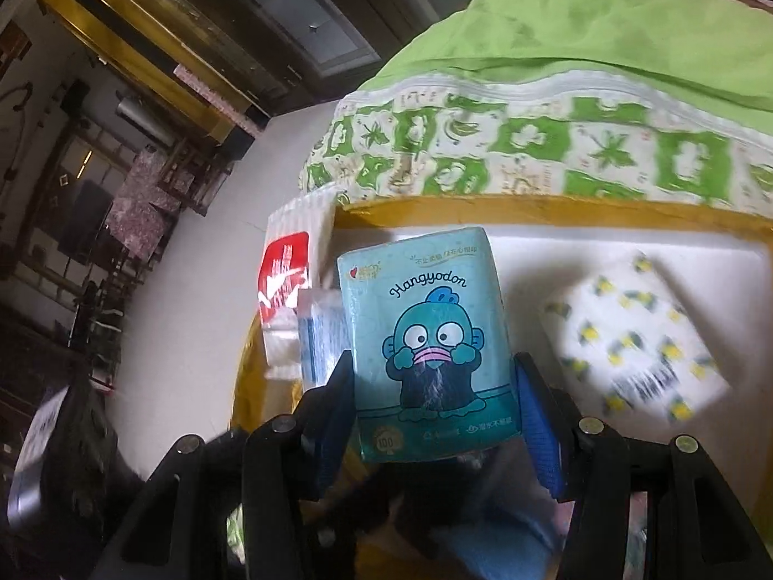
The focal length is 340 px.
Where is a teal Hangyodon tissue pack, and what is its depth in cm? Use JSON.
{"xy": [429, 347], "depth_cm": 10.4}
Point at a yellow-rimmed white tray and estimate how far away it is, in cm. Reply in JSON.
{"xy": [550, 215], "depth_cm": 15.2}
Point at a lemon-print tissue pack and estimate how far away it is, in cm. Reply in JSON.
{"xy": [633, 336], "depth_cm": 10.6}
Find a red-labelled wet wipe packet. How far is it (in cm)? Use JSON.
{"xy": [285, 281], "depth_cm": 19.4}
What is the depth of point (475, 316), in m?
0.106
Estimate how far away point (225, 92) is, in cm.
187.7
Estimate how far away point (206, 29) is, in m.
1.307
